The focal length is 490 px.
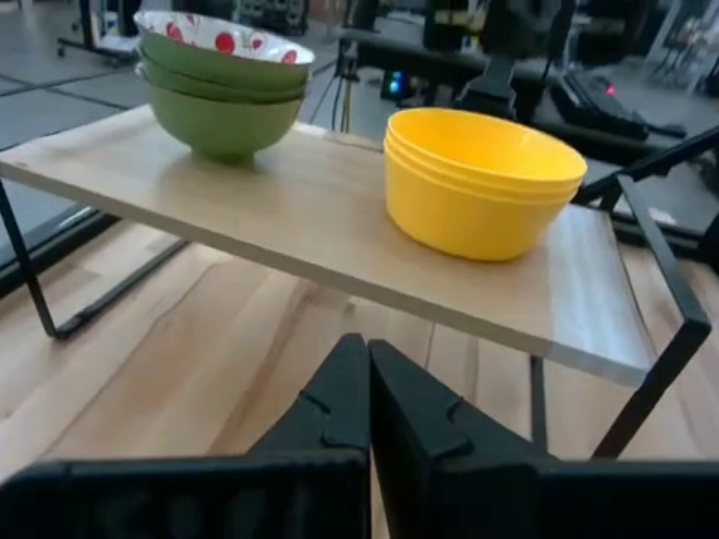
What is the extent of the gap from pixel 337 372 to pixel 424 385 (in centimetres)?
1.5

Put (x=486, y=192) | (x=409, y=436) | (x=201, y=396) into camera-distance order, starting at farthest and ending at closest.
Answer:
(x=201, y=396)
(x=486, y=192)
(x=409, y=436)

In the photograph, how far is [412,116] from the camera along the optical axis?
12.28 inches

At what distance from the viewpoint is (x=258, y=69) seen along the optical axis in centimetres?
28.7

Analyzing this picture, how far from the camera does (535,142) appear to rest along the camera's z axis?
326mm

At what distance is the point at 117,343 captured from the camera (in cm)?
37.9

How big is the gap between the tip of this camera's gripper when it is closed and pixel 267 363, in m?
0.295

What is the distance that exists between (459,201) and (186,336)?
10.25 inches

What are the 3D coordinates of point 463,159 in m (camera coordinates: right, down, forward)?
(0.070, -0.075, 0.338)

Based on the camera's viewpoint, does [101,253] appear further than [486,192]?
Yes

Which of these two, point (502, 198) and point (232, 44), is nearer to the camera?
point (502, 198)

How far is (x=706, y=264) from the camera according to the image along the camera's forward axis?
68.2 cm

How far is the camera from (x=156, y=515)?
0.035 metres

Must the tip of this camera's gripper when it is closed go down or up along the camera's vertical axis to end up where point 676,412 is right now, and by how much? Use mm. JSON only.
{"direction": "down", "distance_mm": 97}

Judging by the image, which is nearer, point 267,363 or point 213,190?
point 213,190

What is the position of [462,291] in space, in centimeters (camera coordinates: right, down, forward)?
(5.1, 1.1, 24.9)

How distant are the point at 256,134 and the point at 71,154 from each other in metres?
0.119

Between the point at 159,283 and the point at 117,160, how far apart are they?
0.178 m

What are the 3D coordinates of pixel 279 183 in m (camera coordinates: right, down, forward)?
(-0.052, -0.055, 0.308)

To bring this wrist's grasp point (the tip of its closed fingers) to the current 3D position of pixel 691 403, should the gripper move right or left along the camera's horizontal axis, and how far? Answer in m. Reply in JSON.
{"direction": "right", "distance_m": 0.276}

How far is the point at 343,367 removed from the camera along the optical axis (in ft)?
0.287

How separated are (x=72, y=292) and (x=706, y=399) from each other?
56.4 centimetres

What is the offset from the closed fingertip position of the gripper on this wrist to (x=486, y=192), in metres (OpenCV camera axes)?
(0.062, -0.060, 0.145)

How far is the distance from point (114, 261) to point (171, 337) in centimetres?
12.8

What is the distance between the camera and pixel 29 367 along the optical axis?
0.343 m

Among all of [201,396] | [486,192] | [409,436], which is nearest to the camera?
[409,436]

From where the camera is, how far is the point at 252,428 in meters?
0.331
